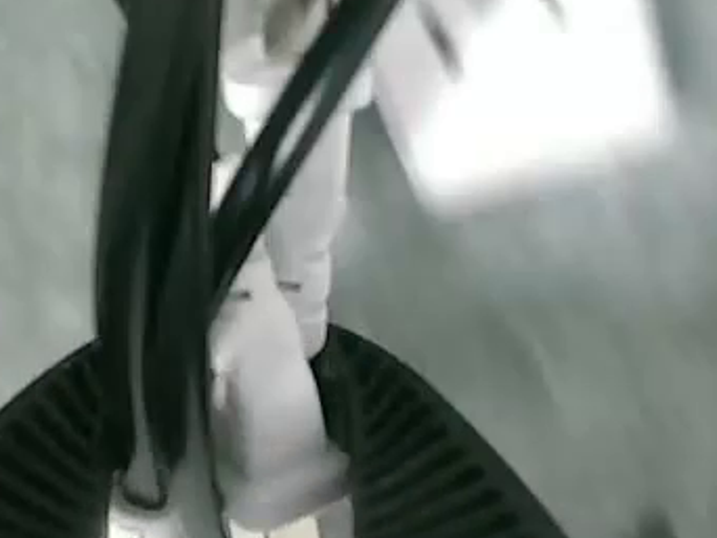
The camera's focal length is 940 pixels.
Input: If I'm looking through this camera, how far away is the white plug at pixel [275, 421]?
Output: 4.6 in
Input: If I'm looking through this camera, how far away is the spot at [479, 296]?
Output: 5.7 in
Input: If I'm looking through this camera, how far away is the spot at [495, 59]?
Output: 4.9 in
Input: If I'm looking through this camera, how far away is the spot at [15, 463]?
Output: 3.7 in
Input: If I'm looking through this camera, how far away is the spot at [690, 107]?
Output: 5.0 in
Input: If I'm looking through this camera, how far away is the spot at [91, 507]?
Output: 3.8 in
